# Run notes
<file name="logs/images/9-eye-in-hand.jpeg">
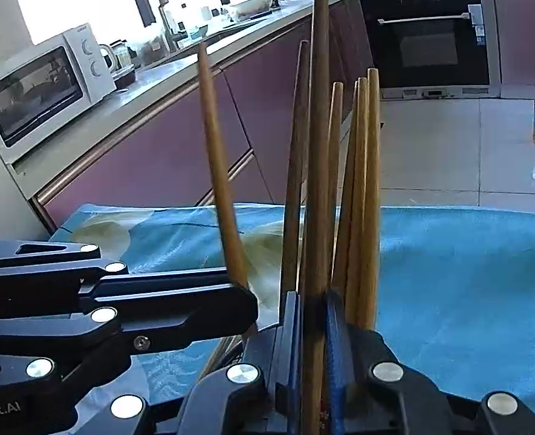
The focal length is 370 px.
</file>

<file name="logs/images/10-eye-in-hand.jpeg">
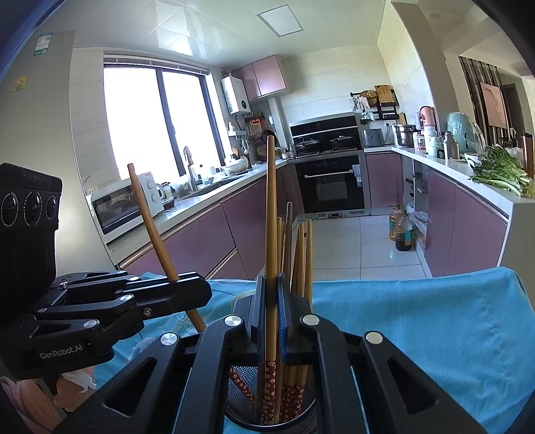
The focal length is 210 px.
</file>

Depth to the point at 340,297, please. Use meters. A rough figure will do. 0.3 metres
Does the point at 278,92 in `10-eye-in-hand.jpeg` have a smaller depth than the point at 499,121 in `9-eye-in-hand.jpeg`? Nope
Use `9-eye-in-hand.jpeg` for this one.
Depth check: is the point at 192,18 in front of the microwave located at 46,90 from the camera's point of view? Nope
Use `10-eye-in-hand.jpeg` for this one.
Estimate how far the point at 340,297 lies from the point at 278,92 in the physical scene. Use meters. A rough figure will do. 2.7 metres
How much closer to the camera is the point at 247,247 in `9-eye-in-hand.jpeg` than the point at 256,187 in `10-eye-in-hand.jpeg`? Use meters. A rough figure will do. 1.3 metres
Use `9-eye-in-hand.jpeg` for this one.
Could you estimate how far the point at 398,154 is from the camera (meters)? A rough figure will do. 1.8 metres
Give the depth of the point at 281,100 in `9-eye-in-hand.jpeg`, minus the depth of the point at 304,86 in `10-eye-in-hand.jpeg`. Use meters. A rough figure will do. -0.8 metres
